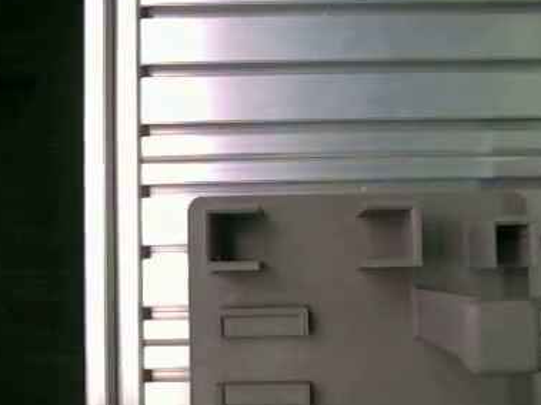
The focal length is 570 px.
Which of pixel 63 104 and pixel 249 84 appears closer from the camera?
pixel 249 84

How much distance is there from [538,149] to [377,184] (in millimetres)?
111

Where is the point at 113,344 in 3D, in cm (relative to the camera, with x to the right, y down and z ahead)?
(-10.3, 9.4, 37.1)

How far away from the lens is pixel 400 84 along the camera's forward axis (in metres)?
0.377

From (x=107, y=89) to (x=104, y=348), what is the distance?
6.71 inches

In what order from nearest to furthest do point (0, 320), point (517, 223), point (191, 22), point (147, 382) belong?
1. point (517, 223)
2. point (147, 382)
3. point (191, 22)
4. point (0, 320)

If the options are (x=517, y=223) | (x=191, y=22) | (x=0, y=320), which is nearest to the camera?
(x=517, y=223)

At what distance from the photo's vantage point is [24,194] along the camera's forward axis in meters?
1.245

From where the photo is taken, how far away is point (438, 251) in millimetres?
357

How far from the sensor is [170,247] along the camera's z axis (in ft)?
1.227

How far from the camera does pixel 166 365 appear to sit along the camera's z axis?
0.362m

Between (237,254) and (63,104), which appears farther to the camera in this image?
(63,104)

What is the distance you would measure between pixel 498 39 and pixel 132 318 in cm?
30.6

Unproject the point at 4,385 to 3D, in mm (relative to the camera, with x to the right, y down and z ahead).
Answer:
(-564, 391, 1198)

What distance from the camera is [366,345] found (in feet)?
1.153

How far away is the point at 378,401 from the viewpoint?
34.7 centimetres

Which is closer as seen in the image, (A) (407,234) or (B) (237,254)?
(A) (407,234)

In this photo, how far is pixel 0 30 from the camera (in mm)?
1286

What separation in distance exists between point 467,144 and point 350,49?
0.100 meters

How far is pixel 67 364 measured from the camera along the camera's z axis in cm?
119.8

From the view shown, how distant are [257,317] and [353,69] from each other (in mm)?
175

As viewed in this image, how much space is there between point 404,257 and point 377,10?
16.8cm

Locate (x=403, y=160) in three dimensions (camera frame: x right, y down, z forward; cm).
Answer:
(8.8, -2.8, 37.1)
